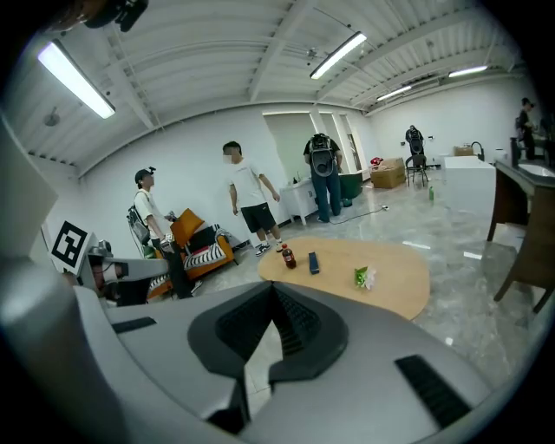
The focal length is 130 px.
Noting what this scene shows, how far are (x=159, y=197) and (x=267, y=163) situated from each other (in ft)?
7.127

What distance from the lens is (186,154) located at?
1.982 m

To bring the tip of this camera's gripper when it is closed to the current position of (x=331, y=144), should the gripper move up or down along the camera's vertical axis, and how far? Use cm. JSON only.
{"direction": "up", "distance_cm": 127.5}

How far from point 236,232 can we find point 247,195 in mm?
1045

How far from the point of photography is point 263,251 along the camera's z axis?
2.052 metres

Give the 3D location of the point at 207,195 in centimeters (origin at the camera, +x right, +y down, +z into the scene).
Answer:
(-123.4, -41.3, 222.5)

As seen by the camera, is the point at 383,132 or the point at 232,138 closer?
the point at 232,138

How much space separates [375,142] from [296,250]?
614.0 cm

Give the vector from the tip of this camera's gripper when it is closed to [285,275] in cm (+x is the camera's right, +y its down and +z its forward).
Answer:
(6.6, 28.2, 62.9)

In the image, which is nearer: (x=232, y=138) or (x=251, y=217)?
(x=251, y=217)

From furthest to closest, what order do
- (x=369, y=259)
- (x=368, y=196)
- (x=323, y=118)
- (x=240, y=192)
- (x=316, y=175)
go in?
(x=323, y=118) → (x=368, y=196) → (x=316, y=175) → (x=240, y=192) → (x=369, y=259)

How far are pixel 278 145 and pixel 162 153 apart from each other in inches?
92.87

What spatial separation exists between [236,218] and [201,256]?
97.2 cm

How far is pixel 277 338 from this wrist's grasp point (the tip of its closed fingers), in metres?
1.026

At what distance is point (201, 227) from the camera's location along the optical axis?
222.0 cm

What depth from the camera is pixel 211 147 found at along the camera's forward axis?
2.149 m

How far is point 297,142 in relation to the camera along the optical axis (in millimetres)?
2961

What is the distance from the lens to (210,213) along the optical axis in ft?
7.463

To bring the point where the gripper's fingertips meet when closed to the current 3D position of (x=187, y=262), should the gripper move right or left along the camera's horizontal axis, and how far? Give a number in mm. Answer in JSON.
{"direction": "left", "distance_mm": 1264}

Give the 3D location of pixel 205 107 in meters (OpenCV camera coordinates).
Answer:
(-1.312, -2.096, 1.869)

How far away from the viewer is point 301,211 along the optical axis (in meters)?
2.441

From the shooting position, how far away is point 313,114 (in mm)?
3080

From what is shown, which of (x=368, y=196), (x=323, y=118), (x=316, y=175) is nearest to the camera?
(x=316, y=175)

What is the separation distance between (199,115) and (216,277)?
9.626 feet

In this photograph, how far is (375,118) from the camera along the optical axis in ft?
12.166

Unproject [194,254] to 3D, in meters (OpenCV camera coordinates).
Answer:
(-1.215, 0.545, 1.765)
